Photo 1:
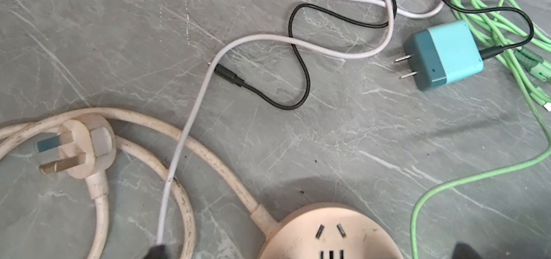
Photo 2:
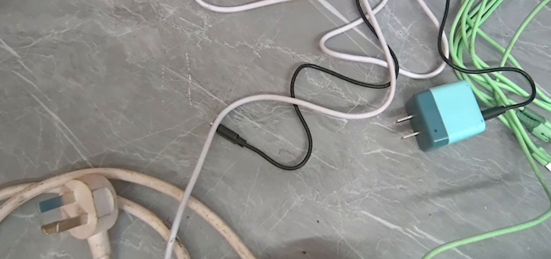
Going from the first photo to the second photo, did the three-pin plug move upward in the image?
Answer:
no
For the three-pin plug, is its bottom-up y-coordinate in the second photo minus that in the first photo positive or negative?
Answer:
negative
